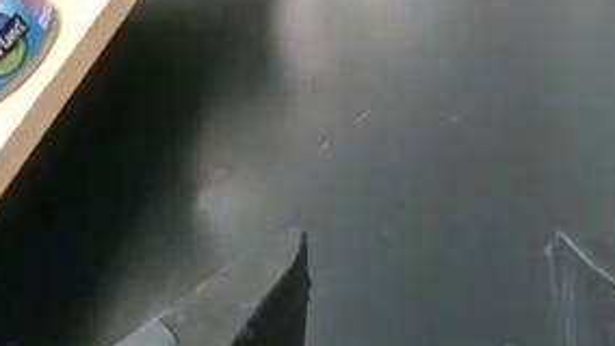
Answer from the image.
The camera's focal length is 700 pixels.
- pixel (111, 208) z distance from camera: 28.7cm
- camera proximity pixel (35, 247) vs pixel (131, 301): pixel (131, 301)
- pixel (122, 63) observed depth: 35.2cm
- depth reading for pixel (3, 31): 27.8cm
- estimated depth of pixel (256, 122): 28.5cm
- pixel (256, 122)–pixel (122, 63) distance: 10.2cm
